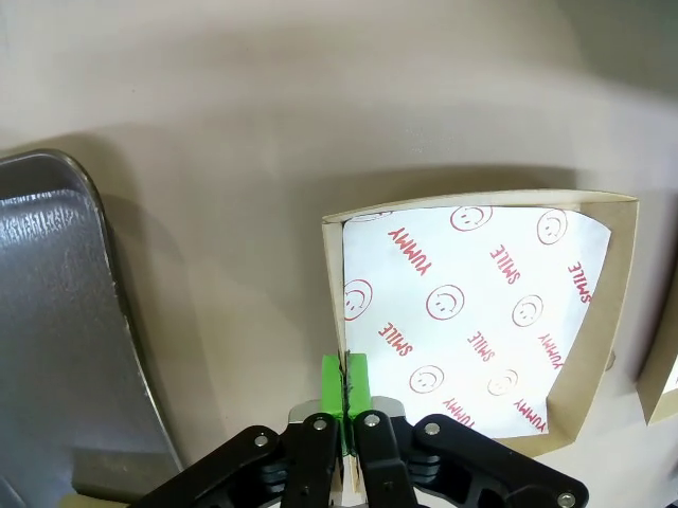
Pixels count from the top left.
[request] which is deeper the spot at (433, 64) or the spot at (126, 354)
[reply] the spot at (126, 354)
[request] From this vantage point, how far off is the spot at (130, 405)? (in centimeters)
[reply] 18.0cm
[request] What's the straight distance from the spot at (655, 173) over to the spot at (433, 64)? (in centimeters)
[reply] 13.4cm
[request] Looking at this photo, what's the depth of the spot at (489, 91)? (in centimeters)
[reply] 13.5cm
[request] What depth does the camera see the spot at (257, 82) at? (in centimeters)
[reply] 13.1cm
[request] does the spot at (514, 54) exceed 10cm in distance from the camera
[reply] yes
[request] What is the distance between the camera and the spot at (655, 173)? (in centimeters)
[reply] 14.8cm
